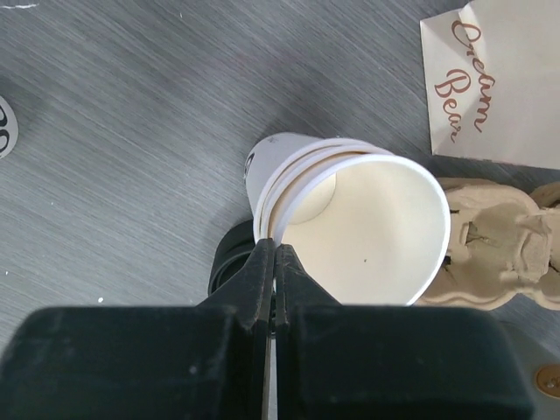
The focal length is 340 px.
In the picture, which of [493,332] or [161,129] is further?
[161,129]

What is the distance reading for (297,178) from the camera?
154 mm

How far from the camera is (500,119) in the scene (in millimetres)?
227

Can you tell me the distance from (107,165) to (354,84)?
0.707 ft

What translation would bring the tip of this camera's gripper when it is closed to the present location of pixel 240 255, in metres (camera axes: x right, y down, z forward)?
(-0.029, 0.017, 0.112)

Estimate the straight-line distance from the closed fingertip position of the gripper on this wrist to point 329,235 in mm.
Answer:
86

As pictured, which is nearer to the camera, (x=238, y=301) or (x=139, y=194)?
(x=238, y=301)

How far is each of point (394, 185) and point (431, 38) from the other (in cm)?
16.8

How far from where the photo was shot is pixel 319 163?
5.92 inches

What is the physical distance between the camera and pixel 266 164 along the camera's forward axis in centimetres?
21.4

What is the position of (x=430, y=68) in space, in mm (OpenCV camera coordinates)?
(123, -116, 280)

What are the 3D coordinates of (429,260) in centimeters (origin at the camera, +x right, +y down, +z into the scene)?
(7.2, 2.5, 16.6)

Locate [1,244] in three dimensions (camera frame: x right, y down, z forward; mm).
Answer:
(-239, 30, 289)

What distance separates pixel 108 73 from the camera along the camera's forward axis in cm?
26.2

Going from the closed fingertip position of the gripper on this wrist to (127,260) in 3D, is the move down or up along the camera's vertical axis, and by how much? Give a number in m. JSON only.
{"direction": "down", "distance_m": 0.027}

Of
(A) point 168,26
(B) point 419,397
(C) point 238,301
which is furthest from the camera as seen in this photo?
(A) point 168,26

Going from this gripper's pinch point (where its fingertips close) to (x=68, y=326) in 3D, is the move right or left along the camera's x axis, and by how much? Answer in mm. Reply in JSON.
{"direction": "left", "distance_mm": 18}

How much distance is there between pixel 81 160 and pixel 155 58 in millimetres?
102

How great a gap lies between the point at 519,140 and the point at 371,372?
0.759 feet

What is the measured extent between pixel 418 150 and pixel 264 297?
26.6 cm

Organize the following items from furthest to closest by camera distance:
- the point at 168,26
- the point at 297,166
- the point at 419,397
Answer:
1. the point at 168,26
2. the point at 297,166
3. the point at 419,397

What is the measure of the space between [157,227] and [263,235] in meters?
0.173

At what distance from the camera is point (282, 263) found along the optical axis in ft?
0.370

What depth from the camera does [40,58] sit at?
0.833 ft

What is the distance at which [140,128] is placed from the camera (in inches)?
10.84

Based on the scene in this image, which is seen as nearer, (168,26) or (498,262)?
(168,26)

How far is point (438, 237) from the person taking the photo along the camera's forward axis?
161mm
